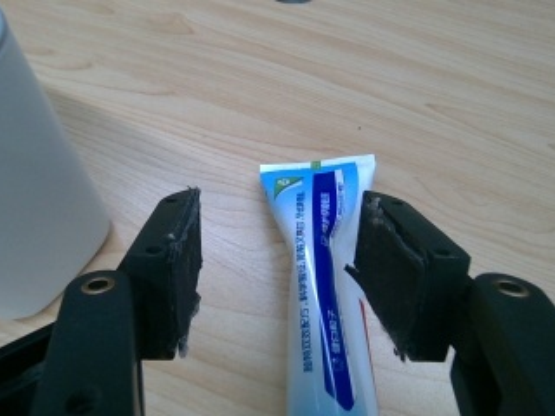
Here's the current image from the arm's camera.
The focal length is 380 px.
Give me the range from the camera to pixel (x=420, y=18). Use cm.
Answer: About 30.0 centimeters
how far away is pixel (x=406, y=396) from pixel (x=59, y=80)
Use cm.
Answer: About 26.9 centimeters
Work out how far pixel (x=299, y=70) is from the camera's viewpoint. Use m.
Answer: About 0.260 meters
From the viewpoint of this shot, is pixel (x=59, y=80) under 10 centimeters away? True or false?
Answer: False
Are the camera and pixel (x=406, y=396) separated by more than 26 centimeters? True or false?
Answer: False
